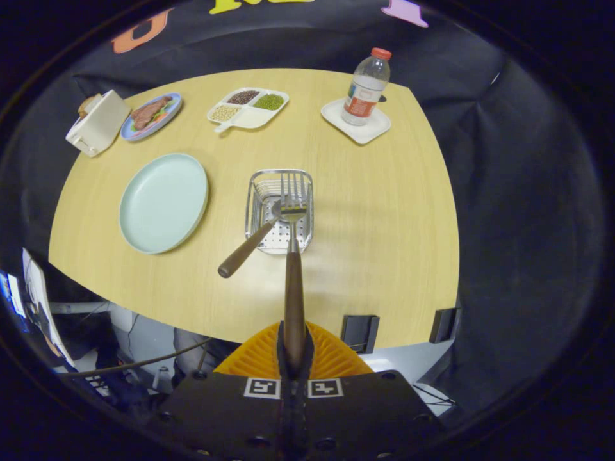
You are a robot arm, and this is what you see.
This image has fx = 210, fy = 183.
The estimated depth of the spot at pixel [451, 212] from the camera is 34.9 cm.
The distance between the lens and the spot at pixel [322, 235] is 32.0 cm.
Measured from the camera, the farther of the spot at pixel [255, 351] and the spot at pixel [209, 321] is the spot at pixel [209, 321].
